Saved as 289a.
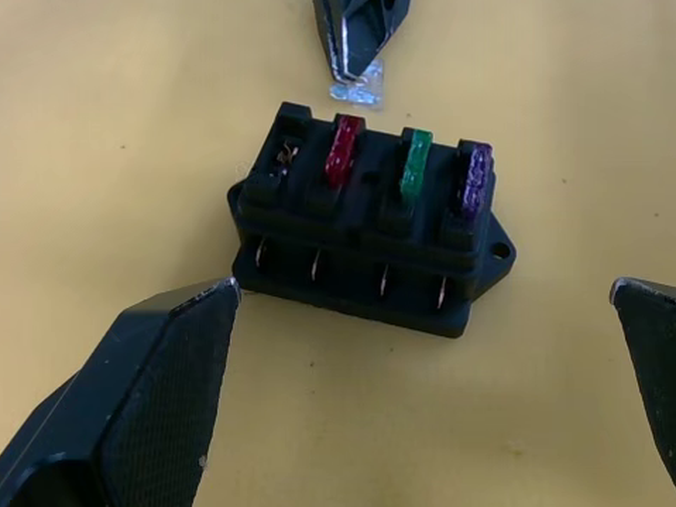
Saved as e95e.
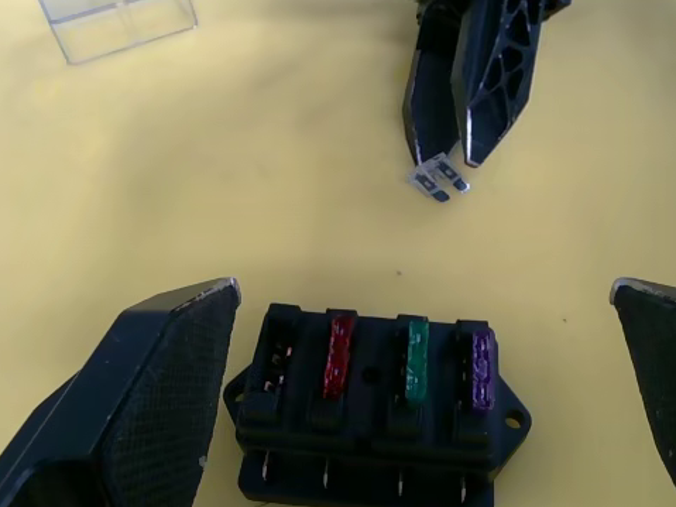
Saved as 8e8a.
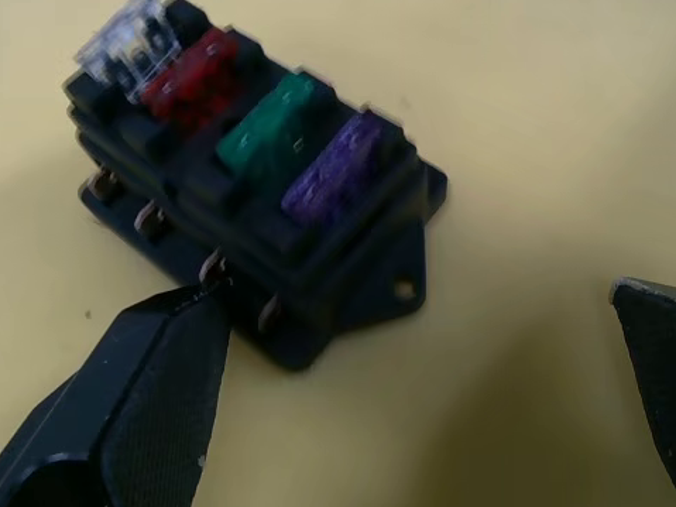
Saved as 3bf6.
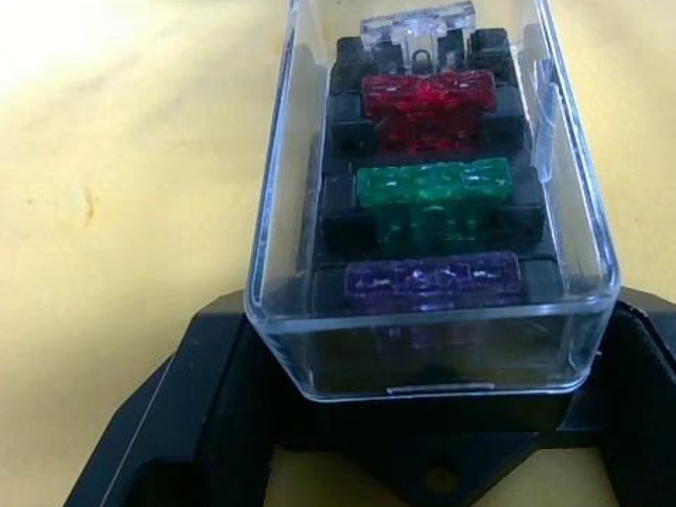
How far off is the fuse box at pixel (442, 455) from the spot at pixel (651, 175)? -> Roughly 76 mm in a straight line.
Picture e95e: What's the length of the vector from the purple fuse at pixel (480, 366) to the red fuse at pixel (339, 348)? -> About 32 mm.
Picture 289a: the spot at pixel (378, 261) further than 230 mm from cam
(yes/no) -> no
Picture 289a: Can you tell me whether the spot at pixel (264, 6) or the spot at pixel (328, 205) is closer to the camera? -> The nearer one is the spot at pixel (328, 205).
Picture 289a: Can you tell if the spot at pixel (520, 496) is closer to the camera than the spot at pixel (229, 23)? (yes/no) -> yes
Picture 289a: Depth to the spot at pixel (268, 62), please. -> About 195 mm.
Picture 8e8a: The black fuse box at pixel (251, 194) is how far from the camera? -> 97 mm or so.
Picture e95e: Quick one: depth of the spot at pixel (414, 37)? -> The camera is 257 mm from the spot at pixel (414, 37).
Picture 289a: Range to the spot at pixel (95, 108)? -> 184 mm or so.
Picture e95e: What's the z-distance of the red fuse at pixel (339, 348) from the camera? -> Depth: 127 mm.
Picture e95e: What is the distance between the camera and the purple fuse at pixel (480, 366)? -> Somewhere near 120 mm.
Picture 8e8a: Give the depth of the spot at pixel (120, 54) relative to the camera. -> That's 109 mm.
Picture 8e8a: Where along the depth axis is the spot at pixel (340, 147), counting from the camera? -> The spot at pixel (340, 147) sits about 93 mm away.
